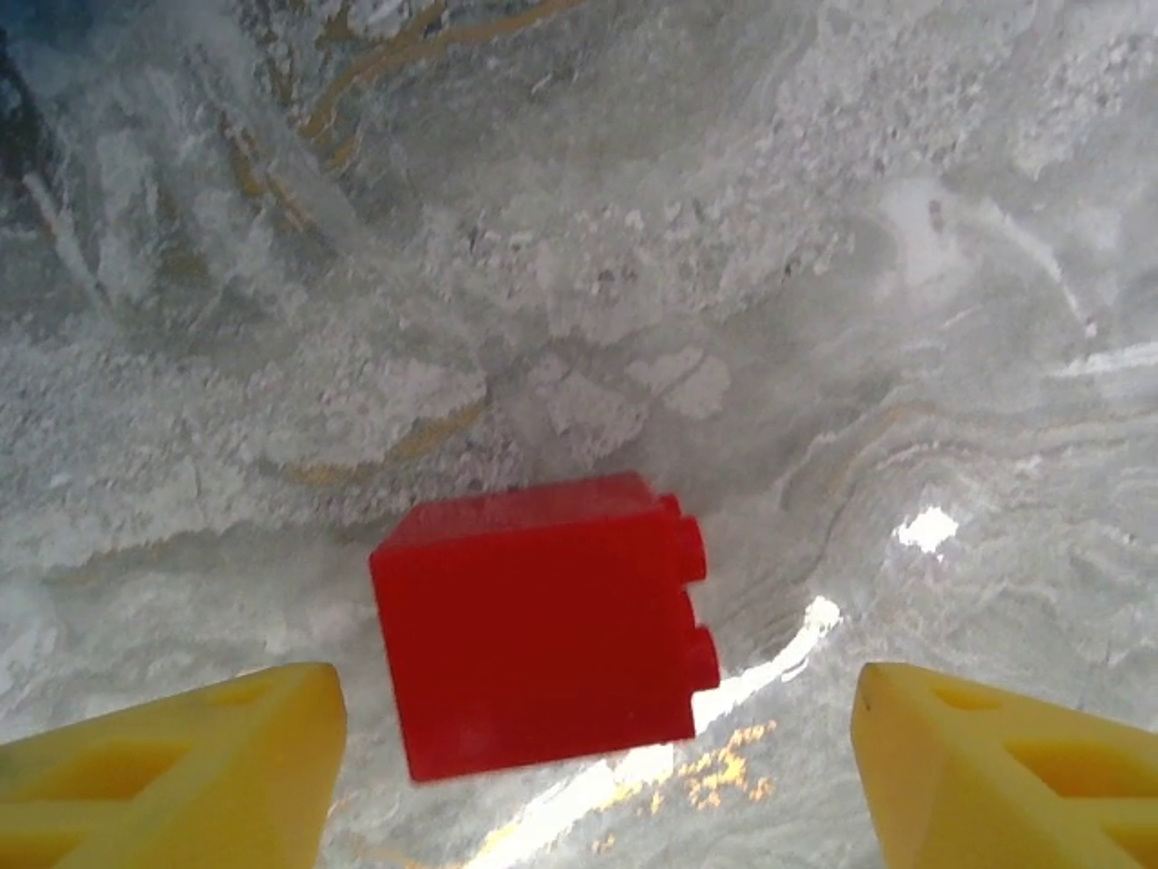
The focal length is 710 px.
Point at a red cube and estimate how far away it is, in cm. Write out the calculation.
Position in the image: (545, 638)
Opposite edges: (385, 649), (689, 599)
Span in the image = √((689 - 385)² + (649 - 599)²) = 308 px
Physical span ≈ 3.9 cm
Depth = focal length · physical span / span in the image = 710 · 3.9 / 308 = 9.0 cm
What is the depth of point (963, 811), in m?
0.066
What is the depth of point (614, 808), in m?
0.127
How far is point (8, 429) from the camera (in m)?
0.114
